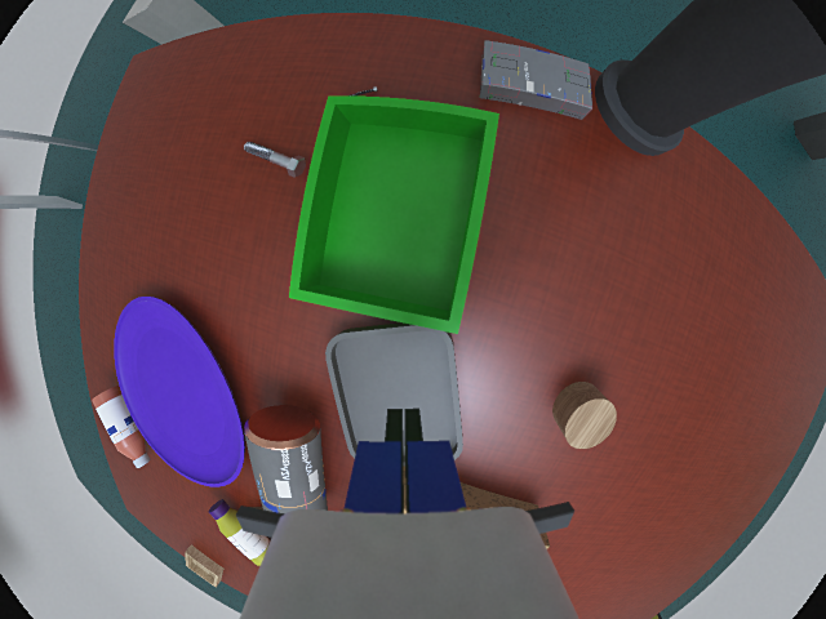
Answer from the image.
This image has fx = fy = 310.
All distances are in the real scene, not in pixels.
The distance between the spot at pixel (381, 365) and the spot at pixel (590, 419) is 171 mm.
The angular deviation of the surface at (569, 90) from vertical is 90°.
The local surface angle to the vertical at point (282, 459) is 65°.
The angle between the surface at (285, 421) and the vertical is 0°.
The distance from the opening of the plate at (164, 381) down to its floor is 17 mm.
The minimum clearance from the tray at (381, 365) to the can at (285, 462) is 18 mm.
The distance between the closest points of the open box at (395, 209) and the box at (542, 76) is 33 mm.
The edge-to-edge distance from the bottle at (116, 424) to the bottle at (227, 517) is 128 mm.
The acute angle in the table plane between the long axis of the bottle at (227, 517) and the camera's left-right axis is 57°.
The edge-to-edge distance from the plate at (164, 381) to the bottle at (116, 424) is 14 mm.
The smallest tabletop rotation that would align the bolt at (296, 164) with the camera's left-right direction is 29°.
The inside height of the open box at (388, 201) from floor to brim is 36 mm.
